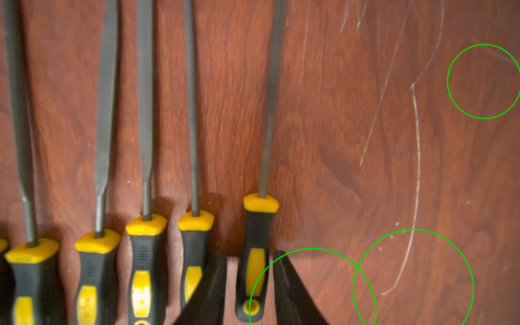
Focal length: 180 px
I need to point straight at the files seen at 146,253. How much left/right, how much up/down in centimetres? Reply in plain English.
Approximately 5.3 cm left and 1.0 cm up.

